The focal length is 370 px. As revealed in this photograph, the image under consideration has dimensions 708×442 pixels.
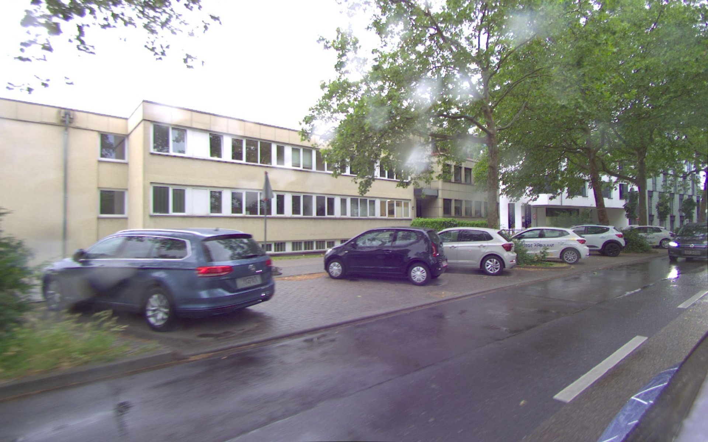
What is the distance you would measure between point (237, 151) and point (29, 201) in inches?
408

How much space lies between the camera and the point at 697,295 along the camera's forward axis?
7403 millimetres

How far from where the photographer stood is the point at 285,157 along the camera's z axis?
70.9ft

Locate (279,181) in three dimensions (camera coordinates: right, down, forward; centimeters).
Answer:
(-406, -197, 2117)

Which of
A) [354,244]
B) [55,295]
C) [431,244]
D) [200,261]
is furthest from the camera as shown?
[354,244]

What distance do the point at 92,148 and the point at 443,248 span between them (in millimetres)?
18228

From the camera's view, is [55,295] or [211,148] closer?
[55,295]

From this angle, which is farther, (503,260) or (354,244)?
(503,260)

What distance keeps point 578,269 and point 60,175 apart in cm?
2255

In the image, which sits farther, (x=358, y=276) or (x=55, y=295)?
(x=358, y=276)

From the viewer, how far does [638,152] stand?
26189 mm

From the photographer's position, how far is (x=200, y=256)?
17.3ft

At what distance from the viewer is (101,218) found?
1863 cm

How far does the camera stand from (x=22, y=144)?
16.7m

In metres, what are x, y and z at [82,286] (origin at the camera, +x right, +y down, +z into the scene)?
(-4.53, 1.14, 6.23)

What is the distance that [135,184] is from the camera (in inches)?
709

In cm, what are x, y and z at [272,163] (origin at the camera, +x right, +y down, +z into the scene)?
(-440, -294, 2100)

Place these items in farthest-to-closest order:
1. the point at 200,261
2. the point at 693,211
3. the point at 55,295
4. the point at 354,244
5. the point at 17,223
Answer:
the point at 693,211
the point at 17,223
the point at 354,244
the point at 55,295
the point at 200,261

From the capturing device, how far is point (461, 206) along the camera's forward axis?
32.2m

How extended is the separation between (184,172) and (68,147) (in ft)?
18.9

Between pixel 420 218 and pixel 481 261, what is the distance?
1595 centimetres

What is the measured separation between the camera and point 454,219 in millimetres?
25099

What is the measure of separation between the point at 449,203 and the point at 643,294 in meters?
25.8
